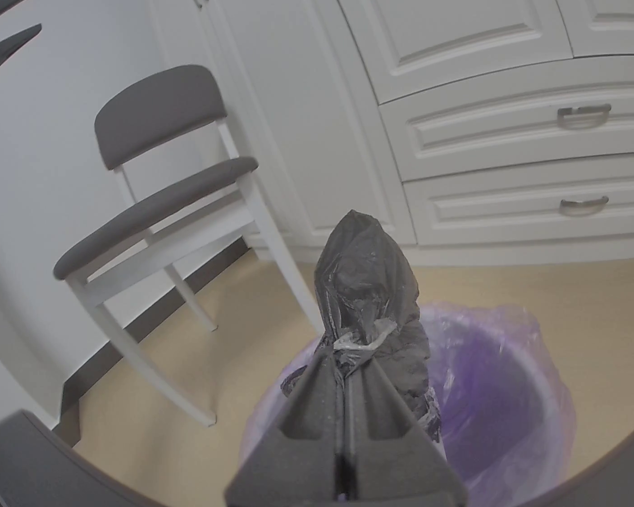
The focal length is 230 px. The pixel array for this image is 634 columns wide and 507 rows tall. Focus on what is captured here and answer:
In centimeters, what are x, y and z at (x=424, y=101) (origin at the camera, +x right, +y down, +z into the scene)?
(20.7, -29.4, 36.9)

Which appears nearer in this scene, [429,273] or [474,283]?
[474,283]

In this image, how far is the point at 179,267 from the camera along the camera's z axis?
1.052 m

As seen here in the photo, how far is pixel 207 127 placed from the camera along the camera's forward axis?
0.774 meters

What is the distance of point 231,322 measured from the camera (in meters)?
0.780

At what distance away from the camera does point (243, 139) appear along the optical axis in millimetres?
713

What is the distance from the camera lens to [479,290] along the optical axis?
469 mm

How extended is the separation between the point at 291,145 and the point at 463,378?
2.124ft

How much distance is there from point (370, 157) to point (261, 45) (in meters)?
0.428

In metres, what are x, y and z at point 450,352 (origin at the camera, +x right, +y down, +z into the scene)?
(0.122, 0.095, 0.190)

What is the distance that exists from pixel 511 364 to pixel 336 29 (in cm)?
61.9

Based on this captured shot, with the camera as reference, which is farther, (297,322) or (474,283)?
(297,322)

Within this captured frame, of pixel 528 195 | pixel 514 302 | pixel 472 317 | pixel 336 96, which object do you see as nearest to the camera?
pixel 472 317

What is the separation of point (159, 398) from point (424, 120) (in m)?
0.985

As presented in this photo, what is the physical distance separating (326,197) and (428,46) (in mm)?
459

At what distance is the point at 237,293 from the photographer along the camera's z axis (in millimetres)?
946

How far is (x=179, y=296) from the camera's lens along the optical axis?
1.041m

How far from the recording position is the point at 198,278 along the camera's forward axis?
1.115 m

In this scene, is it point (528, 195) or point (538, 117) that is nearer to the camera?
point (538, 117)

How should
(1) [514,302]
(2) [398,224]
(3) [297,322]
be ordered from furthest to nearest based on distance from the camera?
1. (3) [297,322]
2. (2) [398,224]
3. (1) [514,302]

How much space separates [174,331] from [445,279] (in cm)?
99.8

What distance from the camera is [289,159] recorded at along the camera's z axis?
0.656 m

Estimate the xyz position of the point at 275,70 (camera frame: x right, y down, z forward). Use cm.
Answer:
(-11.8, -47.0, 49.9)
